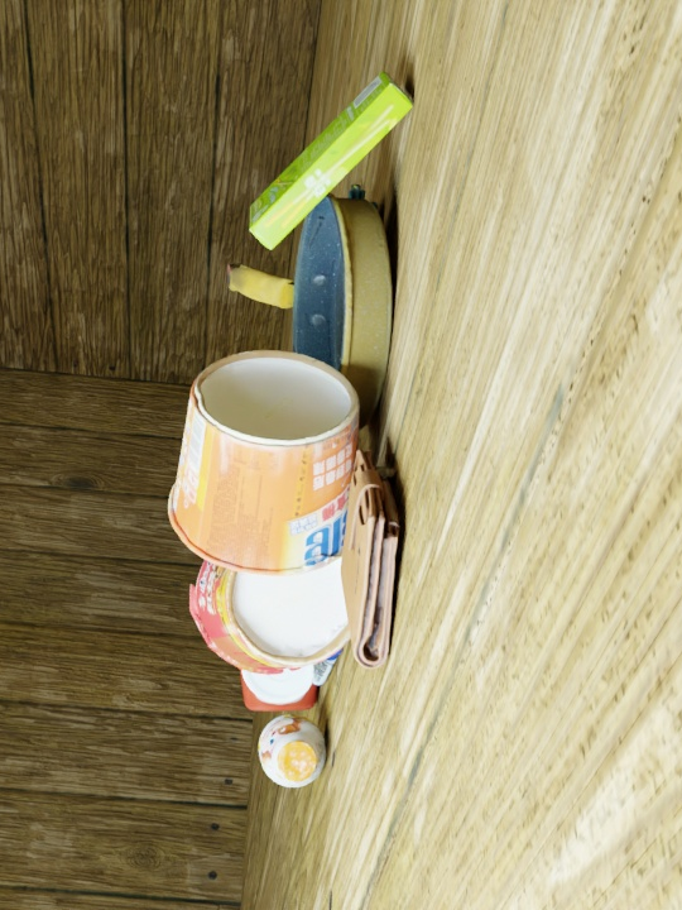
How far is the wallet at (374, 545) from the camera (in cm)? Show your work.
Endpoints: (373, 464), (359, 664)
Actual size ≈ 13.4 cm
Size in the image = sqrt((373 - 359)^2 + (664 - 464)^2) = 200 px
Focal length ≈ 1160 px
Depth = focal length * actual size / size in the image = 1160 * 13.4 / 200 = 77.7 cm
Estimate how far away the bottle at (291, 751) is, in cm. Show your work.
Endpoints: (291, 714), (291, 788)
Actual size ≈ 6.8 cm
Size in the image = 788 - 714 = 74 px
Depth = focal length * actual size / size in the image = 1160 * 6.8 / 74 = 106.6 cm
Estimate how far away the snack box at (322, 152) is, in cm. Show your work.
Endpoints: (399, 86), (253, 236)
Actual size ≈ 16.7 cm
Size in the image = sqrt((399 - 253)^2 + (236 - 86)^2) = 209 px
Depth = focal length * actual size / size in the image = 1160 * 16.7 / 209 = 92.7 cm
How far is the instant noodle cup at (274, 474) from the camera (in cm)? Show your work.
Endpoints: (263, 351), (263, 571)
Actual size ≈ 16.3 cm
Size in the image = 571 - 351 = 220 px
Depth = focal length * actual size / size in the image = 1160 * 16.3 / 220 = 85.9 cm
